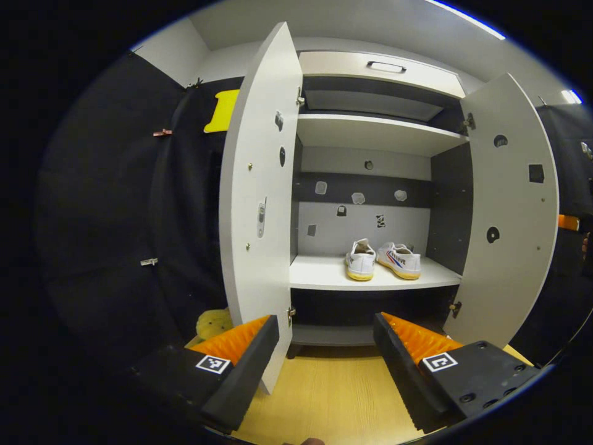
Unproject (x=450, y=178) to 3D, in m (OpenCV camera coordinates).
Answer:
(0.458, -0.157, 0.451)

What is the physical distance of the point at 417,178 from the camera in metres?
0.600

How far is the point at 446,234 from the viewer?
47.9 centimetres

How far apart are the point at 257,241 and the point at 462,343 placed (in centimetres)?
55.1

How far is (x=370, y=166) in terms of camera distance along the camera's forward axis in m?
0.623

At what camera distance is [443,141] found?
1.290ft

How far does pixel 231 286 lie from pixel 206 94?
1.142 m

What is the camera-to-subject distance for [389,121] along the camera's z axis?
0.383 meters

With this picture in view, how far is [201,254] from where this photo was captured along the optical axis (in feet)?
2.782

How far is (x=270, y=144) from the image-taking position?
257mm

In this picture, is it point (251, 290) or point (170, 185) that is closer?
point (251, 290)

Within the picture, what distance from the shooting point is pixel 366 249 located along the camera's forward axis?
1.696 ft

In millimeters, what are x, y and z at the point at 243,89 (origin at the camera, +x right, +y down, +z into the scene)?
(-65, -163, 164)

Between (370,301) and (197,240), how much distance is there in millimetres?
794

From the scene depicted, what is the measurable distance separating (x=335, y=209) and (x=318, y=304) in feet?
1.266

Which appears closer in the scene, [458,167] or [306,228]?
[458,167]

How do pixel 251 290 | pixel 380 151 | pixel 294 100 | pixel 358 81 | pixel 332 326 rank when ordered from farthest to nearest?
pixel 380 151 → pixel 332 326 → pixel 358 81 → pixel 294 100 → pixel 251 290
